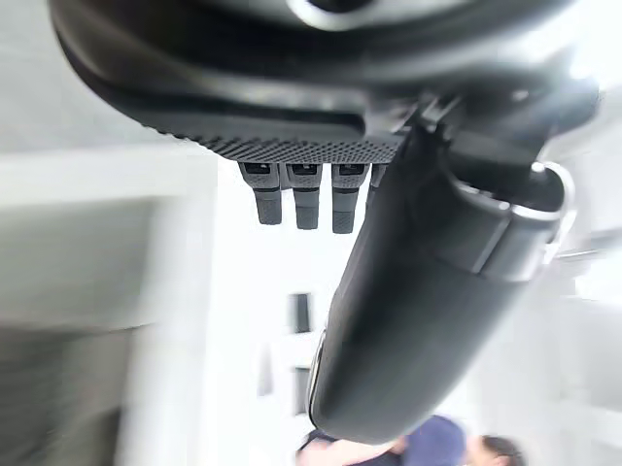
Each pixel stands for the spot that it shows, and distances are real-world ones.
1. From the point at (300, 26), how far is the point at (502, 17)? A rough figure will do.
Around 3 cm.
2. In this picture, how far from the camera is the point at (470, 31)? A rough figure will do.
Around 4 cm.
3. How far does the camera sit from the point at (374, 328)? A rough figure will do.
Around 6 cm.
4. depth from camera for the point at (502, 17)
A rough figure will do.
Around 4 cm.
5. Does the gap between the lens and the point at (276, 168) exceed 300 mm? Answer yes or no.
No.
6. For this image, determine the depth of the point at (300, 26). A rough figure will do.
Around 4 cm.
